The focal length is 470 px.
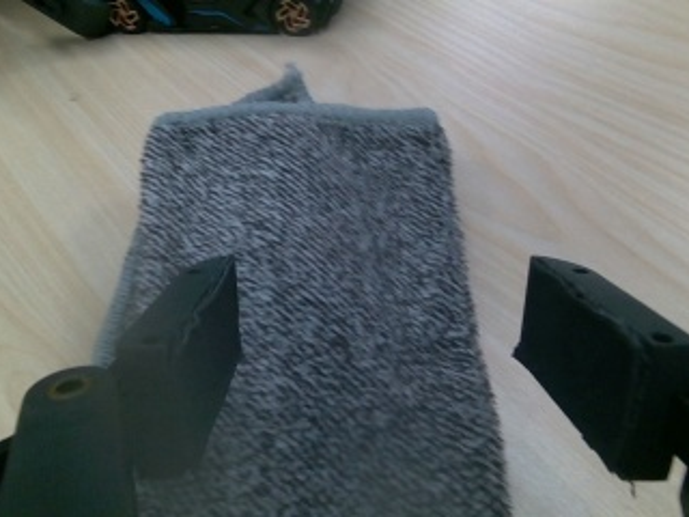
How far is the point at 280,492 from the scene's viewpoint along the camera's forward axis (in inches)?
3.77

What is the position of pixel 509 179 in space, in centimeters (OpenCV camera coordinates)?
(6.3, -3.0, 18.1)

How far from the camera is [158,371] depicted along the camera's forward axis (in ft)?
0.214

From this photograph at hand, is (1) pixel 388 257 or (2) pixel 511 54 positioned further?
(2) pixel 511 54

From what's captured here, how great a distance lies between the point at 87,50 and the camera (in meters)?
0.240

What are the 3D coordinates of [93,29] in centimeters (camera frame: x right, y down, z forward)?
(-13.0, -11.9, 24.0)

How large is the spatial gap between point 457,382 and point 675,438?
46mm

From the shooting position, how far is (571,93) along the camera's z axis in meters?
0.202

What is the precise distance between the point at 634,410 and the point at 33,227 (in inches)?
8.09

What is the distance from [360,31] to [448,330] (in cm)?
17.5

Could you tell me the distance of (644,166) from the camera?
18.0 centimetres

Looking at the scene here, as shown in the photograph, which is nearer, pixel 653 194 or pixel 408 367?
pixel 408 367

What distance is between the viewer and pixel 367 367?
110 millimetres

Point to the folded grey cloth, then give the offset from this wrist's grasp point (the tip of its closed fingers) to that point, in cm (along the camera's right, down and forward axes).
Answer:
(315, 281), offset (-1.5, 0.0, 1.2)

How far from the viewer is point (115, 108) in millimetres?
216

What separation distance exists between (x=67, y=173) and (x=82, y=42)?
9.3cm

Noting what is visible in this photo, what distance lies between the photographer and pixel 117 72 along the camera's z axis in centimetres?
22.9
